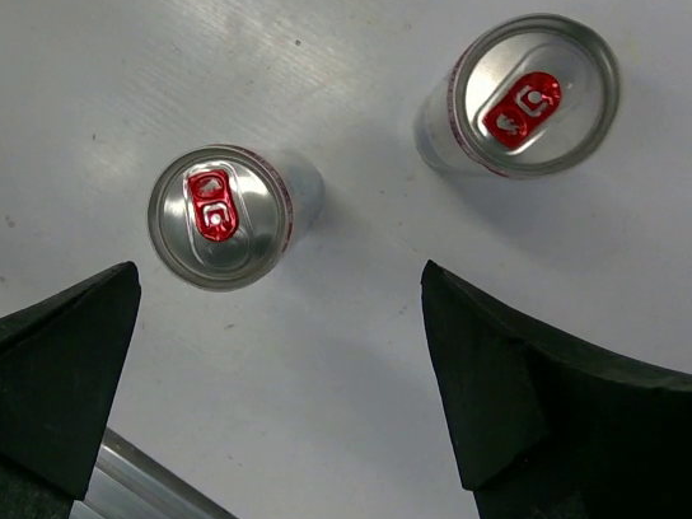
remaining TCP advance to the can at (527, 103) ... 4.7 centimeters.
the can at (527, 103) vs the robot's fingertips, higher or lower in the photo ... Higher.
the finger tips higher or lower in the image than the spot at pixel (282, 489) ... Higher.
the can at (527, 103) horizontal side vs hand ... Right.
